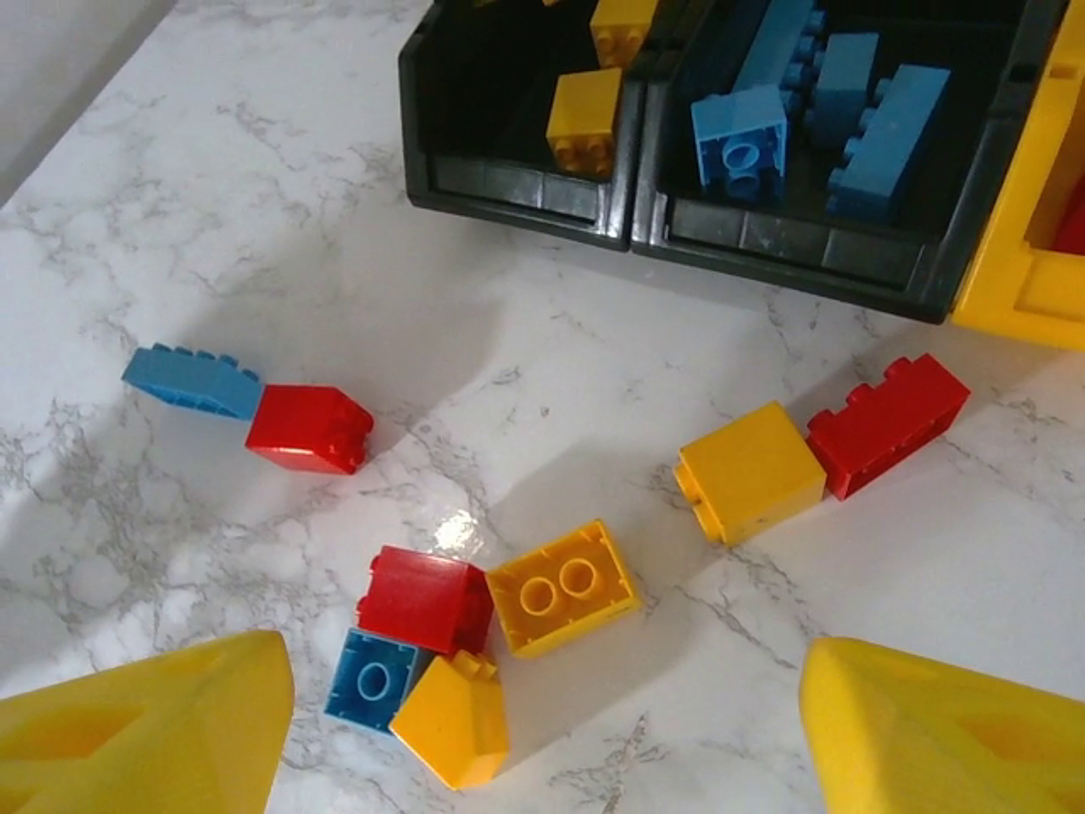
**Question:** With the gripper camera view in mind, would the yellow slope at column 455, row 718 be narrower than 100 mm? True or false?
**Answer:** true

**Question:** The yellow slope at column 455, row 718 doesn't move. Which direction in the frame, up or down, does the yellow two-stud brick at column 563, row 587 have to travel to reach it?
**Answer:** down

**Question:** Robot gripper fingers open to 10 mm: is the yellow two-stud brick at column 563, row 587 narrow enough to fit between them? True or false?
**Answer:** false

